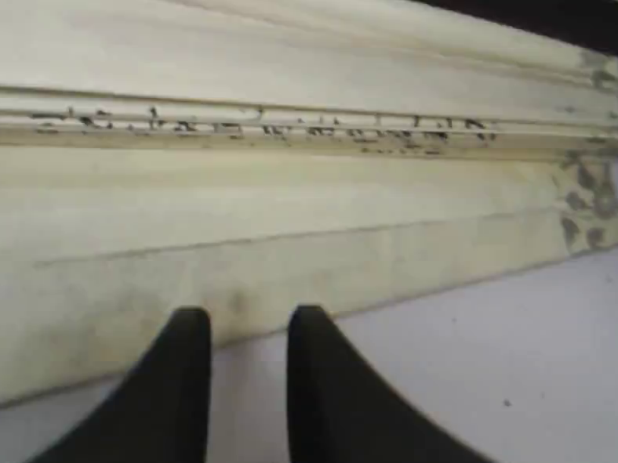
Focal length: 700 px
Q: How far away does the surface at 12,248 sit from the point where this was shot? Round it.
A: That's 15cm.
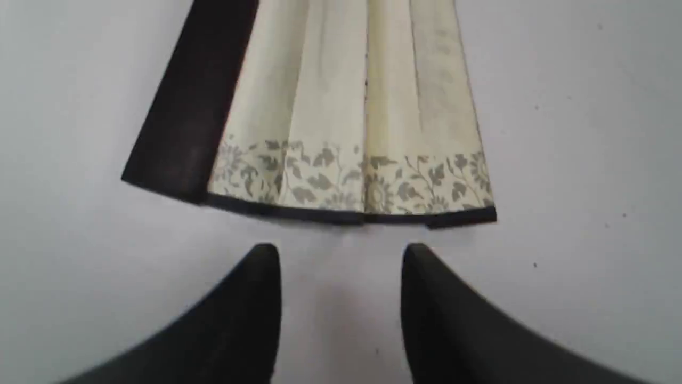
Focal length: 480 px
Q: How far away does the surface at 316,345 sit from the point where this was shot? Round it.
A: That's 19cm.
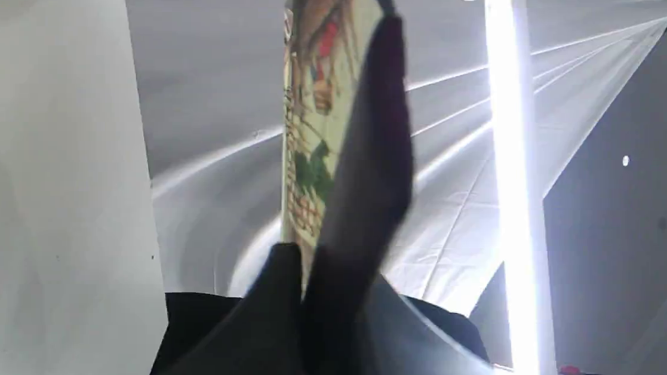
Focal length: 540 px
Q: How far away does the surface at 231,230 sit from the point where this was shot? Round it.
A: That's 182cm.
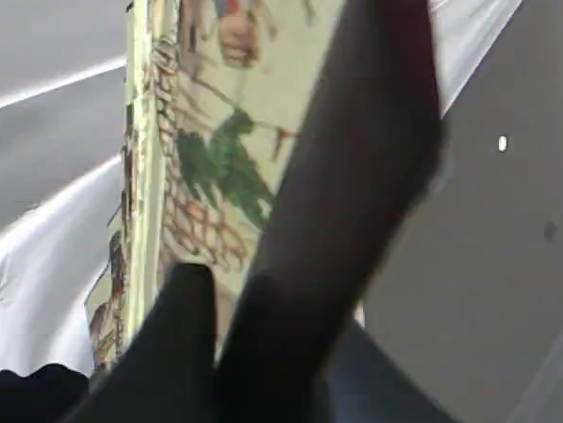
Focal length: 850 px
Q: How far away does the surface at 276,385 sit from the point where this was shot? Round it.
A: That's 9cm.
